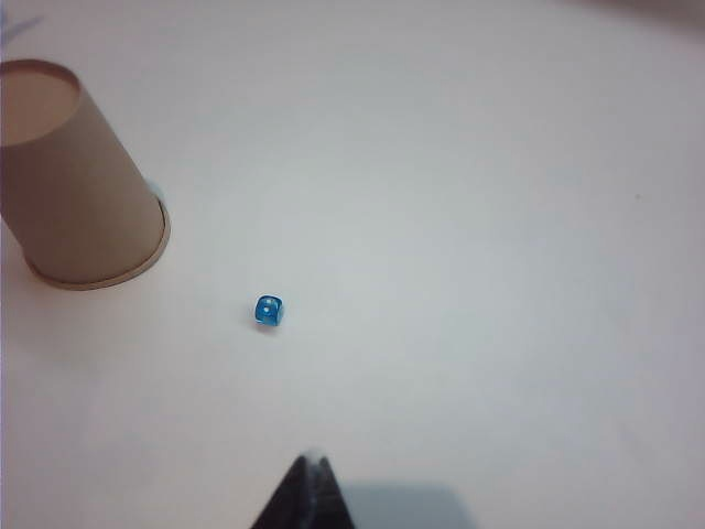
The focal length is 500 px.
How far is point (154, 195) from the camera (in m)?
0.282
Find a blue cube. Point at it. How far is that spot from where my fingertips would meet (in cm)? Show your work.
Where the fingertips would meet: pixel (312, 458), depth ≈ 9.6 cm
Blue cube: pixel (270, 308), depth ≈ 25.2 cm
Ahead = object depth − fingertip depth = 25.2 − 9.6 = 15.6 cm
Right of the fingertips ≈ -3.6 cm
Down from the fingertips ≈ -1.5 cm
Total distance = √(ahead² + right² + down²) = √(15.6² + (-3.6)² + (-1.5)²) = 16.1 cm
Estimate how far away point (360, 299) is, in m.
0.272
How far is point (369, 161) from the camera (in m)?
0.325
